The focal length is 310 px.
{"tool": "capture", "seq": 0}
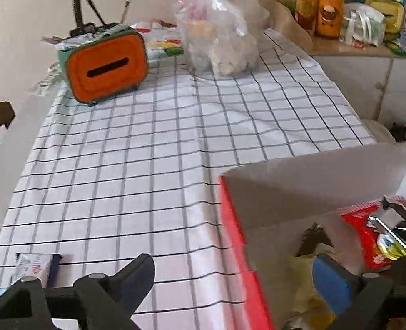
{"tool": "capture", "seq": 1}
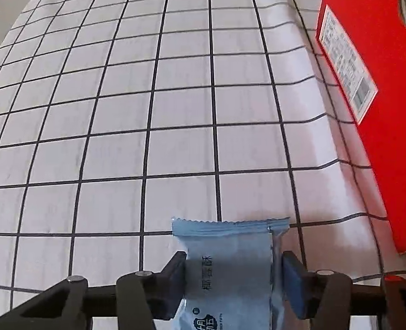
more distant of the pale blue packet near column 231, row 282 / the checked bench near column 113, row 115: The checked bench.
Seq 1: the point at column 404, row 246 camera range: 153mm.
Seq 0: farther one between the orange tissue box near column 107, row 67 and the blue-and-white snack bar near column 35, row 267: The orange tissue box.
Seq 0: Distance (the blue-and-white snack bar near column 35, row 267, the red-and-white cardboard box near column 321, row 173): 393mm.
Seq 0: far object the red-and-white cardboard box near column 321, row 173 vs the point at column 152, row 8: The point at column 152, row 8.
